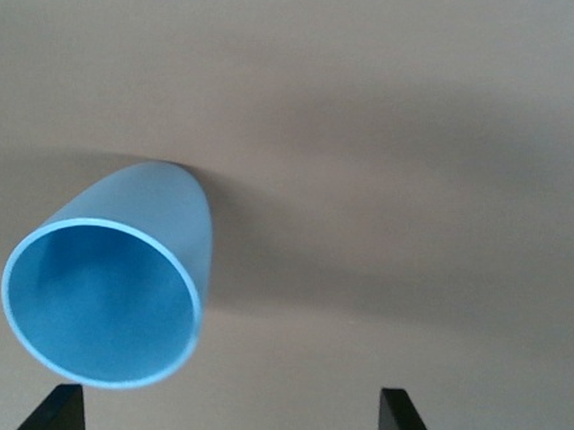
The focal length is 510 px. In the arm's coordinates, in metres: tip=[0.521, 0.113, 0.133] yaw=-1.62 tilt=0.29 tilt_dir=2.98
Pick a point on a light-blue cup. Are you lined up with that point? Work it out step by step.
Light-blue cup: at (104, 287)
Spot straight below the gripper: (254, 225)
Offset right in the image: about -0.073 m
Offset up in the image: about -0.013 m
Image right, in the arm's axes = (cos(yaw), sin(yaw)) = (cos(-1.62), sin(-1.62)) = (-0.049, -0.999)
Image up, in the arm's axes = (-sin(yaw), cos(yaw)) = (0.999, -0.049)
Move = offset right * image right + offset up * image up = -0.073 * (-0.049, -0.999) + (-0.013) * (0.999, -0.049) = (-0.009, 0.074) m
New position = tip + move = (0.521, 0.113) + (-0.009, 0.074) = (0.512, 0.187) m
Length of the move = sqrt((-0.009)^2 + 0.074^2) = 0.075 m
Lined up (within 0.02 m)? 0.075 >= 0.02, so no
